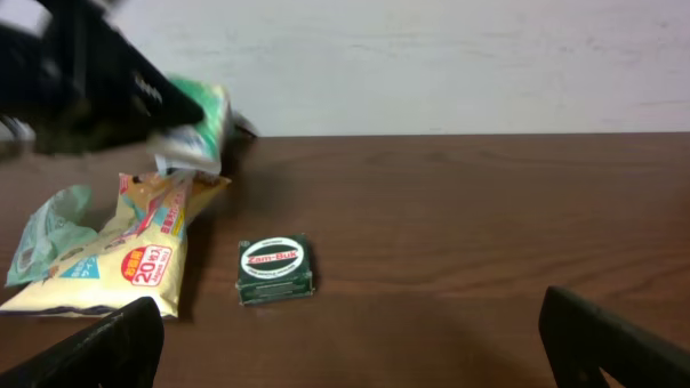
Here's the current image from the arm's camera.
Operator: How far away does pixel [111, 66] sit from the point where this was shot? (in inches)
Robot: Depth: 9.1 inches.
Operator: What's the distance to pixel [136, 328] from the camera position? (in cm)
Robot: Maybe 8.2 centimeters.
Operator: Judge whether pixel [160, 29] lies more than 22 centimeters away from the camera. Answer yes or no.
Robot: yes
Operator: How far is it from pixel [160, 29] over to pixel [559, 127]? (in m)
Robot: roughly 0.629 meters
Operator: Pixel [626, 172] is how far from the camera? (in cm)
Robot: Approximately 47.3 centimeters.
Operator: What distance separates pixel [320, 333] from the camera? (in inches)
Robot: 11.3 inches.
